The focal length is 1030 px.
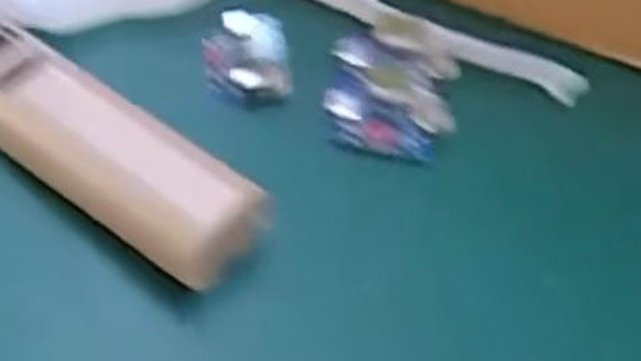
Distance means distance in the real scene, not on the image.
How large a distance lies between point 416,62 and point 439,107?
0.057 ft

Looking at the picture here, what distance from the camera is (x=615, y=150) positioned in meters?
0.311

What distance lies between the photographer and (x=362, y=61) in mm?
314

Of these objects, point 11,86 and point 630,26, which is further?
point 630,26

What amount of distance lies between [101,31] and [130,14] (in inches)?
0.41

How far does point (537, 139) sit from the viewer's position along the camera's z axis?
310 millimetres

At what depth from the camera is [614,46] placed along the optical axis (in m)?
0.334

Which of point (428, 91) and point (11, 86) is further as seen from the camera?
point (428, 91)

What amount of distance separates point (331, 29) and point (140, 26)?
2.37 inches

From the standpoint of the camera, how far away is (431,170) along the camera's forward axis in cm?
30.1

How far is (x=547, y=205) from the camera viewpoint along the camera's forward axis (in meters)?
0.300

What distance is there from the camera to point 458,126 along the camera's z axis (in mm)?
302

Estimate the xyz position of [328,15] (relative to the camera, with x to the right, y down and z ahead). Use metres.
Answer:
(0.003, -0.052, 0.329)

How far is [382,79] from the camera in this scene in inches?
12.14

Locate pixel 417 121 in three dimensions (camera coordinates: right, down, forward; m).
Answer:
(0.028, -0.017, 0.301)

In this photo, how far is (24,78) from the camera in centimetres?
27.6

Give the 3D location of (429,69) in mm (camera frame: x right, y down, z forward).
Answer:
(33, -33, 313)

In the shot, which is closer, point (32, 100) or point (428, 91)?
point (32, 100)

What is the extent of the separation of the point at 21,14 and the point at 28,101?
0.043 metres

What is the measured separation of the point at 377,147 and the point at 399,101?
0.015 m
